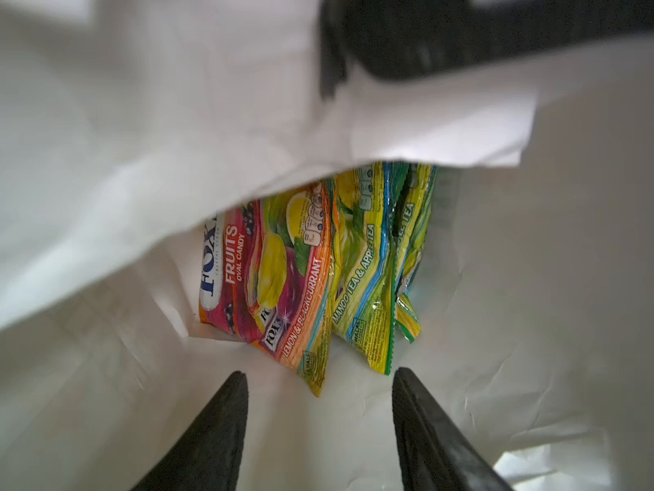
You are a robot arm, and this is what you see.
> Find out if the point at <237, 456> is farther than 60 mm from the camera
Yes
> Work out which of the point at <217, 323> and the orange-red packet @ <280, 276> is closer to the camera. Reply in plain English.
Of the point at <217, 323> and the orange-red packet @ <280, 276>, the camera is closer to the orange-red packet @ <280, 276>.
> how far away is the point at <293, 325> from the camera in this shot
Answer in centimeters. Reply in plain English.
The camera is separated from the point at <293, 325> by 18.9 cm.
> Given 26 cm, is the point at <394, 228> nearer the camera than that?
Yes
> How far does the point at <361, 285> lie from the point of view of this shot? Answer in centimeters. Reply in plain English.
The point at <361, 285> has a depth from the camera of 17.3 cm.
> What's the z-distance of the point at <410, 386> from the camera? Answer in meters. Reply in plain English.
In camera coordinates, the point at <410, 386> has a depth of 0.085 m.
